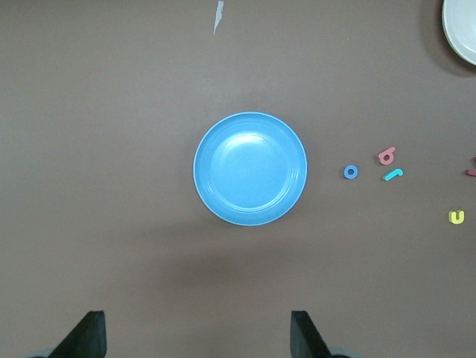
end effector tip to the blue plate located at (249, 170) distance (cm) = 42.3
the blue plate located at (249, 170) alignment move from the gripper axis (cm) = right by 6.5 and up by 7.7
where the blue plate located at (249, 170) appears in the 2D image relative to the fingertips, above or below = above
